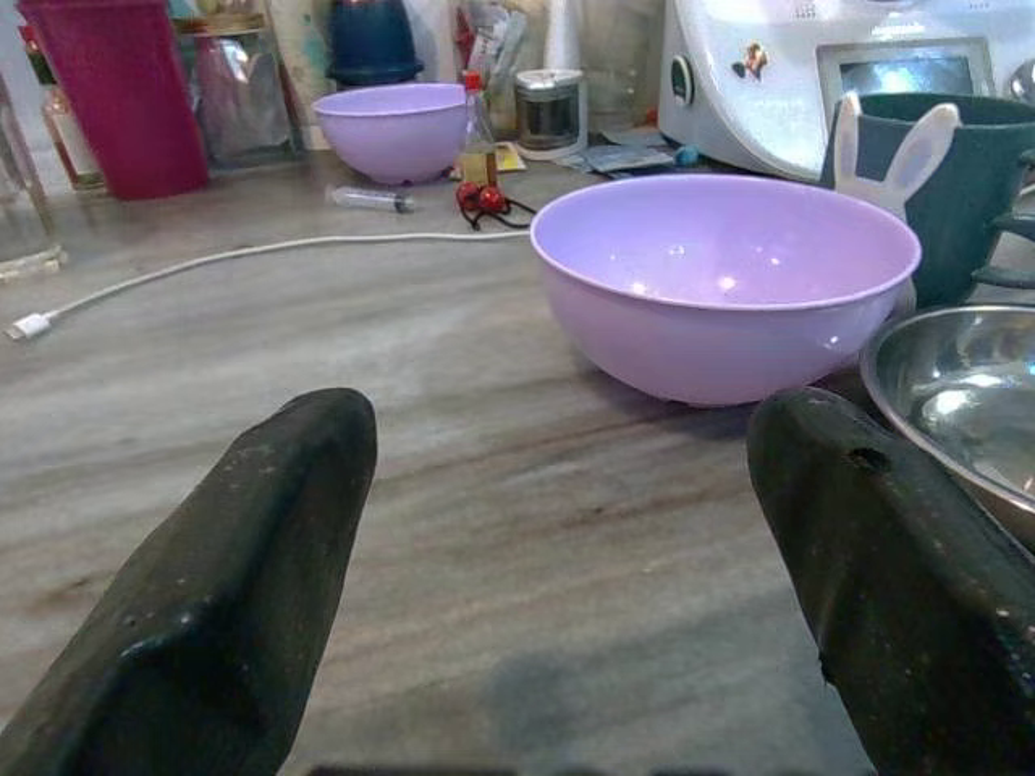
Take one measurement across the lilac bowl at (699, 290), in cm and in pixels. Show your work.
True size ≈ 11.1 cm
Endpoints: (545, 290), (899, 290)
Size in pixels = 899 − 545 = 354 px
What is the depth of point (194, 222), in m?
0.473
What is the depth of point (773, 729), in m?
0.142
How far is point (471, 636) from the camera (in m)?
0.166
